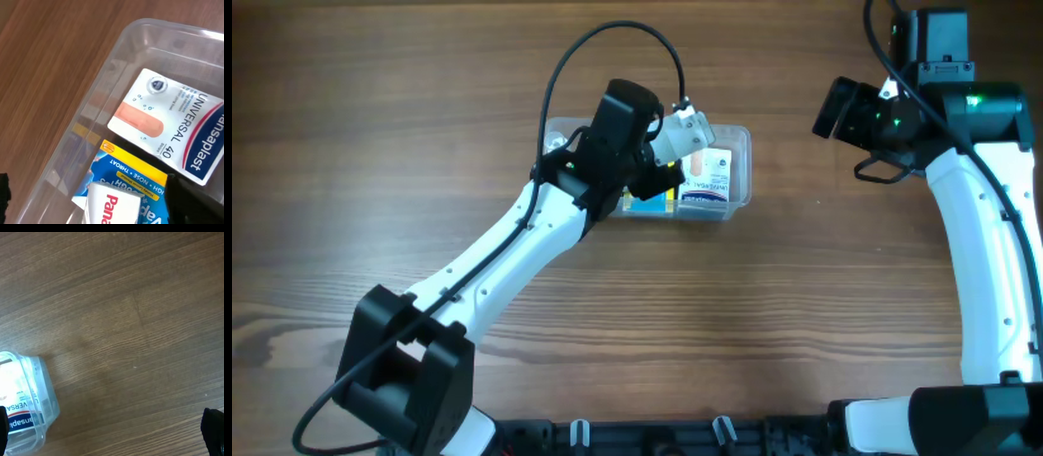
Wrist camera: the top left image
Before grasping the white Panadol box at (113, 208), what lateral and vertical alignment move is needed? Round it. right by 0.02 m; down by 0.09 m
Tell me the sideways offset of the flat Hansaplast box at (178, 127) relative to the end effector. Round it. right by 0.09 m
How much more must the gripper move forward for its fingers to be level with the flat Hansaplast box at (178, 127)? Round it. 0.10 m
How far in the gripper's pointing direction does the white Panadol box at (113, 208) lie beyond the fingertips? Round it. 0.06 m
